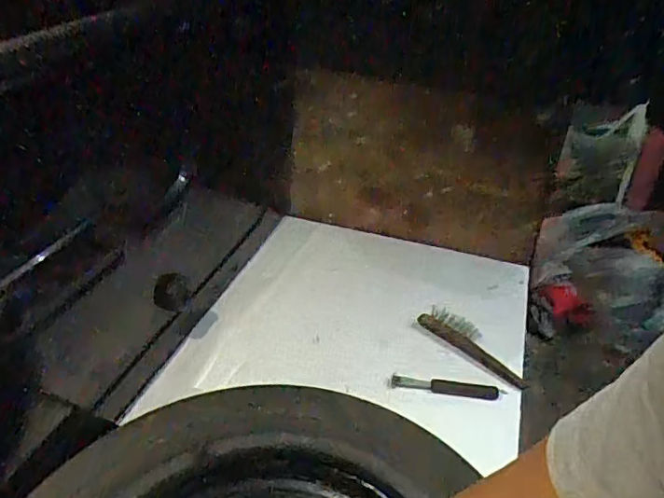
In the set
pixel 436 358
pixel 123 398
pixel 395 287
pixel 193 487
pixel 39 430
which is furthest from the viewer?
pixel 395 287

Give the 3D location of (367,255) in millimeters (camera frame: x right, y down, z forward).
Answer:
(69, 12, 1052)

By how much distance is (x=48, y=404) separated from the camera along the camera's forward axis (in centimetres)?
68.6

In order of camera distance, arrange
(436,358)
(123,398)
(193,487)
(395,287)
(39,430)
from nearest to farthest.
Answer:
(193,487) < (39,430) < (123,398) < (436,358) < (395,287)

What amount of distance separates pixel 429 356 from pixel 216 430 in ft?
1.352

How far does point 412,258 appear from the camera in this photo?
1.071 meters

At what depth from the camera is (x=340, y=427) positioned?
595mm

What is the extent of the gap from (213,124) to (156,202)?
0.164m

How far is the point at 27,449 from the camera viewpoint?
2.148 feet

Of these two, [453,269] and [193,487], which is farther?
[453,269]

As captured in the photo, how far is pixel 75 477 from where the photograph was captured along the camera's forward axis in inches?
21.04

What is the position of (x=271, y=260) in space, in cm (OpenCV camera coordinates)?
(-11.0, 2.1, 99.4)

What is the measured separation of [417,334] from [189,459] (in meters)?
0.471

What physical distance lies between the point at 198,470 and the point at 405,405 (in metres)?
0.362

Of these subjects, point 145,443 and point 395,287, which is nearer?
point 145,443

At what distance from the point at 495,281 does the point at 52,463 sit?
0.787m

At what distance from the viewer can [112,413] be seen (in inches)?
30.08

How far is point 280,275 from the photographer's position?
3.245 feet

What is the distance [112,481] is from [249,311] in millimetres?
434

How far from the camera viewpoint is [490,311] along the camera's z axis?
106.3cm

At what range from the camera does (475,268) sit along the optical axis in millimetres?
1057

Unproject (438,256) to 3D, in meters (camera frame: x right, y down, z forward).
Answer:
(0.209, 0.015, 1.065)
